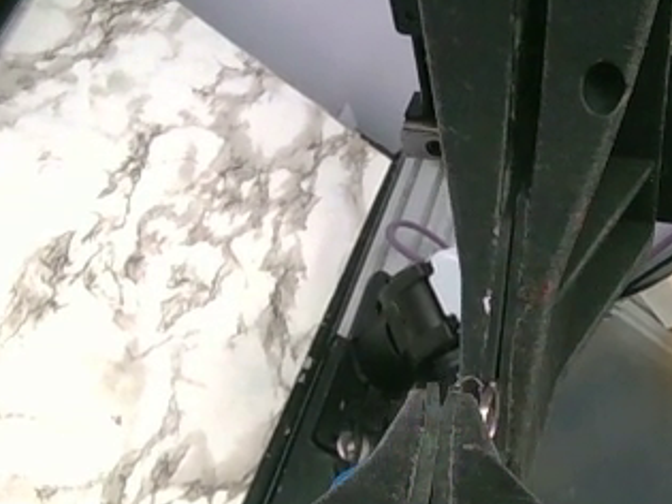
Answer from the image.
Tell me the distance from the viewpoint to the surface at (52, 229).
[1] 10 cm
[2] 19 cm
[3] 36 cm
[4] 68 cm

[4]

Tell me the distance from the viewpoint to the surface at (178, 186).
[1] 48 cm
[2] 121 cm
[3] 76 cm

[3]

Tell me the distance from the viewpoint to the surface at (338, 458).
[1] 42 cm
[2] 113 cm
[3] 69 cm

[3]

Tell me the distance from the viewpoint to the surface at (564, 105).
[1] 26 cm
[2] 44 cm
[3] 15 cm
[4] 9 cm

[3]

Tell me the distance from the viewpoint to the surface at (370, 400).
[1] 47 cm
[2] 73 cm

[2]

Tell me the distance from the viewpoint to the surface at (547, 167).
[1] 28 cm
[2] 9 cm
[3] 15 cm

[3]

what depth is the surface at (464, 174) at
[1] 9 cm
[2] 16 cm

[2]

